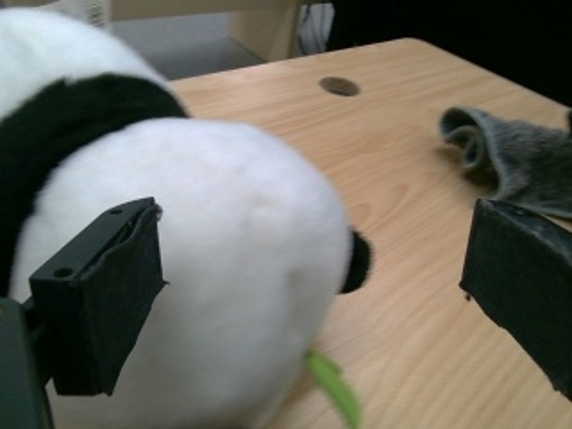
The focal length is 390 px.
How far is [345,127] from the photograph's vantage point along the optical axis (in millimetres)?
388

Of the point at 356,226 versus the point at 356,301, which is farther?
the point at 356,226

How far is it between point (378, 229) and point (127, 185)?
0.653 ft

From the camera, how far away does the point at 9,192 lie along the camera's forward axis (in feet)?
0.450

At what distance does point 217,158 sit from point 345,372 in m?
0.132

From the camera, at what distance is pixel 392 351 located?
0.217 meters

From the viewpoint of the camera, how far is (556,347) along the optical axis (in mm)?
69

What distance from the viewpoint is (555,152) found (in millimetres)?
335

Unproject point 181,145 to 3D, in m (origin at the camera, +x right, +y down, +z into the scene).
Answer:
(-0.039, -0.026, 0.144)

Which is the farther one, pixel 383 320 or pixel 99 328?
pixel 383 320

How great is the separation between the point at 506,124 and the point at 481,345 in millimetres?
204

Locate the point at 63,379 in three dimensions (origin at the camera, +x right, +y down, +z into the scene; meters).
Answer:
(-0.040, 0.029, 0.067)

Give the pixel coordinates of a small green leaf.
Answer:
(336, 386)

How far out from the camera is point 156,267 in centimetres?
9.4

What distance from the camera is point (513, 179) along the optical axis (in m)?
0.322

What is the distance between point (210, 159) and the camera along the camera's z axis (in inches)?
5.65

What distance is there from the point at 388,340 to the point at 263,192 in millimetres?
129

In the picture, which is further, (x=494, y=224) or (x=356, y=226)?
(x=356, y=226)
